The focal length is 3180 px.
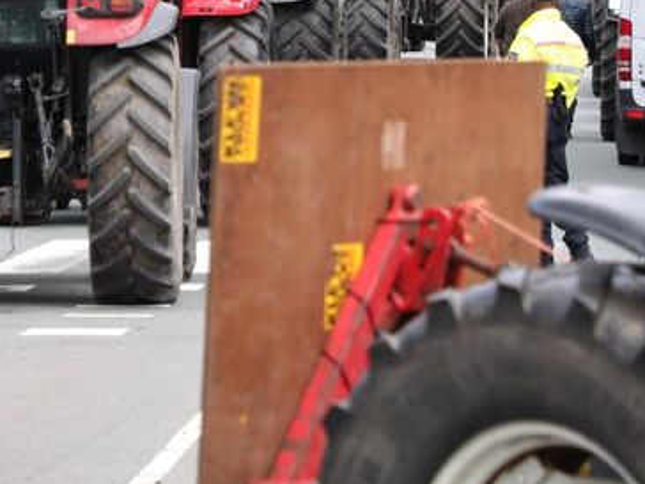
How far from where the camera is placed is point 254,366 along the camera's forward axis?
705 cm

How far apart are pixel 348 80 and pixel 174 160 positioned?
33.8 ft

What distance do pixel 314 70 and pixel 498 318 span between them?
4.36 feet

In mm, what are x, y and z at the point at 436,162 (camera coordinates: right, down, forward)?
(255, -179, 7158)

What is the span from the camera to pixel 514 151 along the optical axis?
23.9ft

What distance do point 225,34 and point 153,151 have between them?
5123 millimetres

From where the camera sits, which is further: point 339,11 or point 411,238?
point 339,11

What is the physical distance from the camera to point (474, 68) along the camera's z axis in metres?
7.19

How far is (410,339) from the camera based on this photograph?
6.02 m

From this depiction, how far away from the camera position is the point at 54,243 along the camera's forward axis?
22.4 m

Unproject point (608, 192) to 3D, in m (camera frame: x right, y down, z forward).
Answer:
(0.53, -0.09, 5.95)

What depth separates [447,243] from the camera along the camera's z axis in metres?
6.96

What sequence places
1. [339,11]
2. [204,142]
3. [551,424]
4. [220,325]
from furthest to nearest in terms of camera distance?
[339,11]
[204,142]
[220,325]
[551,424]

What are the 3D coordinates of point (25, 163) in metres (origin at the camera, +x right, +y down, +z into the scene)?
(-1.69, -0.44, 18.09)

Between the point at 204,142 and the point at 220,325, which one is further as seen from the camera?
the point at 204,142

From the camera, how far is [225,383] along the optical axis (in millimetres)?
7027

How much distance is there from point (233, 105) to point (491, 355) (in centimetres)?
133

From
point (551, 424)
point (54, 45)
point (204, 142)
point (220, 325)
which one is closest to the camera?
point (551, 424)

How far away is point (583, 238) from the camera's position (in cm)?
1678

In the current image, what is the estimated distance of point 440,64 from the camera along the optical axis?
23.3 feet

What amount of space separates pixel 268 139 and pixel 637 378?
1644 mm

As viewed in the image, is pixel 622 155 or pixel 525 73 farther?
pixel 622 155

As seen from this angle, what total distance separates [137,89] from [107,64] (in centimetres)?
25
